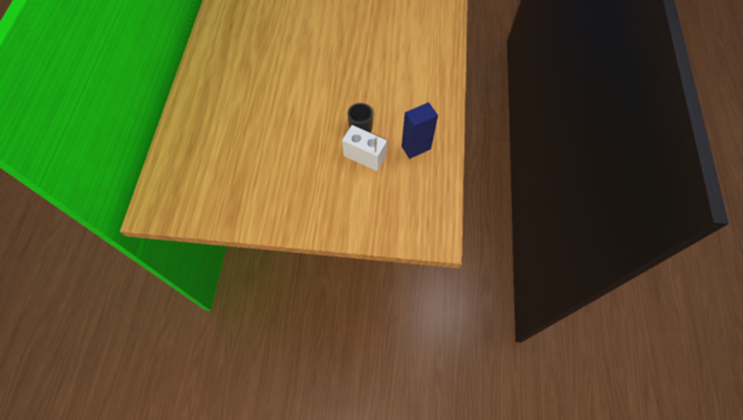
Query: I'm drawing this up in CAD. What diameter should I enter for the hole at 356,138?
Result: approx. 2 cm
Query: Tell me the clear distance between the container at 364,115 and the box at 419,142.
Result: approx. 8 cm
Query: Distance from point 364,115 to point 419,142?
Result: approx. 16 cm
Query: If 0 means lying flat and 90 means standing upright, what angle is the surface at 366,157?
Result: approx. 90°
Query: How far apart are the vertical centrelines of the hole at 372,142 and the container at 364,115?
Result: approx. 9 cm
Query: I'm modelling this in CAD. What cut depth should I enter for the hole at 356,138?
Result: approx. 3 cm
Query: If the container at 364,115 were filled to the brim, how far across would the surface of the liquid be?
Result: approx. 5 cm
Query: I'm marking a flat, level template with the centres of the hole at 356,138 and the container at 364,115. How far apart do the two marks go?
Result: approx. 7 cm
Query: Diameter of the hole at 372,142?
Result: approx. 2 cm
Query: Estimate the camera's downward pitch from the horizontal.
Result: approx. 65°
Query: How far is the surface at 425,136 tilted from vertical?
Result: approx. 0°
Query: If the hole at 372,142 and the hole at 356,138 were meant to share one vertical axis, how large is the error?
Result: approx. 3 cm
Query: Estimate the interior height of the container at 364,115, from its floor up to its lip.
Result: approx. 5 cm
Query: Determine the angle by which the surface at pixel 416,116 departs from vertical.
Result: approx. 90°
